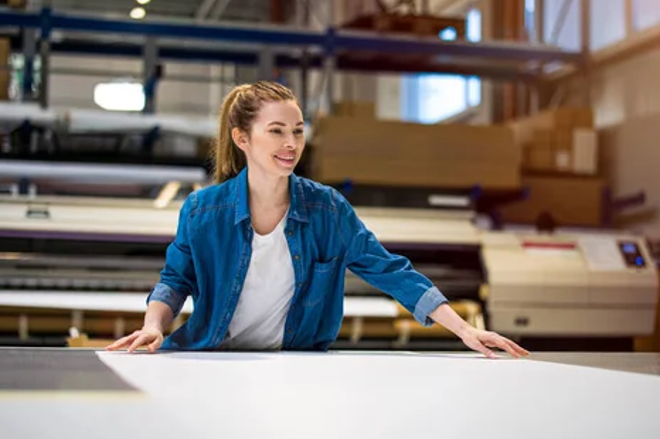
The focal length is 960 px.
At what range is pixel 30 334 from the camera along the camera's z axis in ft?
13.3

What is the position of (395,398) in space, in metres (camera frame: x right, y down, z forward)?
(0.08, 0.23, 1.24)

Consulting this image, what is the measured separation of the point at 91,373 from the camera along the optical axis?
1.37 meters

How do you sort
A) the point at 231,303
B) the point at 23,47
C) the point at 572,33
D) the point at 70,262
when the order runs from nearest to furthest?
the point at 231,303 < the point at 70,262 < the point at 23,47 < the point at 572,33

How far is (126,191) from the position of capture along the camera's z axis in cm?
494

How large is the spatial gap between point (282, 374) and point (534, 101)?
16.4ft

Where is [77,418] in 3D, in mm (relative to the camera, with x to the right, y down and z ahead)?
(-260, 205, 992)

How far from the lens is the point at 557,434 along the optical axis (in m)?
1.04

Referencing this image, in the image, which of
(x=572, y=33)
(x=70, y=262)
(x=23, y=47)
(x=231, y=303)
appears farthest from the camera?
(x=572, y=33)

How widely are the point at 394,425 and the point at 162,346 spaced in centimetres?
106

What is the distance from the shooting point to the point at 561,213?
525 centimetres

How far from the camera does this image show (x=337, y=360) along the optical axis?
174 centimetres

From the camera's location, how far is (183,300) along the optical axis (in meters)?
2.04

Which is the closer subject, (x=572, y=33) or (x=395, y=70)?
(x=395, y=70)

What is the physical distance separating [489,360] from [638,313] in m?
2.72

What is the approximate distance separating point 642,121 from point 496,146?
1.09m

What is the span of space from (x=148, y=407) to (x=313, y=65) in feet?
15.7

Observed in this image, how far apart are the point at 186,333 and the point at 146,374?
0.65 m

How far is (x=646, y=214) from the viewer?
206 inches

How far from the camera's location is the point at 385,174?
15.0ft

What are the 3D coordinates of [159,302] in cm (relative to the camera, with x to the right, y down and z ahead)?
(-35, 17, 196)

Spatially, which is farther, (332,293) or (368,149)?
(368,149)

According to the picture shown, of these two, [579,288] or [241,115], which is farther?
[579,288]
